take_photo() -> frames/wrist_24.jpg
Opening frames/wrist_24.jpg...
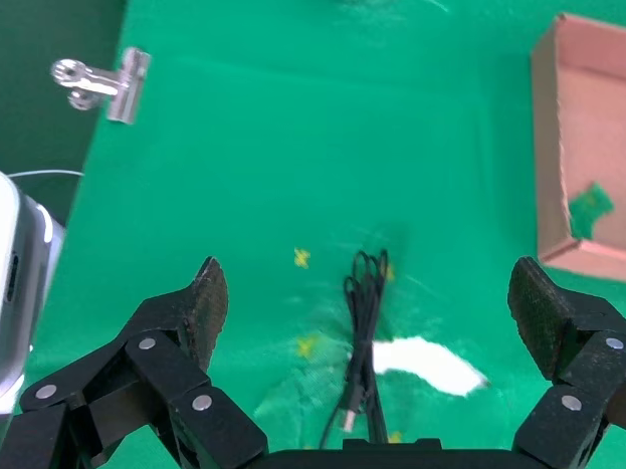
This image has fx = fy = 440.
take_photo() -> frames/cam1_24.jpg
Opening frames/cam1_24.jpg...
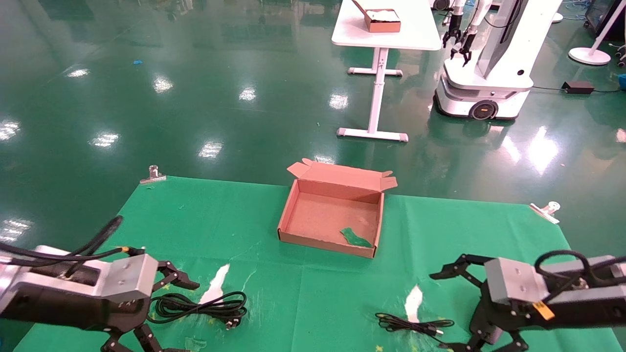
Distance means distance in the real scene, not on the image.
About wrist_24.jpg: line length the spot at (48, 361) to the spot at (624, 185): 50.0 cm
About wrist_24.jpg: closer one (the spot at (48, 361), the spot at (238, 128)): the spot at (48, 361)
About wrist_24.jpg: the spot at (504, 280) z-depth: 35.0 cm
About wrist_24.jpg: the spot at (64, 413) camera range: 8.2 cm
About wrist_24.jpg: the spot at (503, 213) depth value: 37.2 cm
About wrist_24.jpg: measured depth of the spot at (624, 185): 40.1 cm
